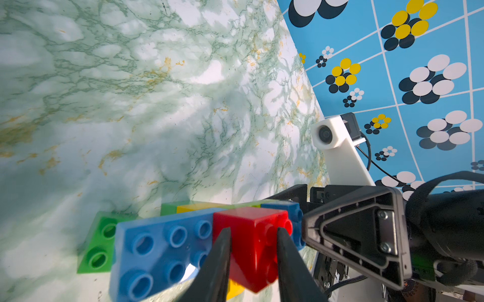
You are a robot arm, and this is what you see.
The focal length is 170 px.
Input: whats the distance to the green brick at x=94, y=260 from the gripper fingers
Answer in mm. Number only.
Output: 106
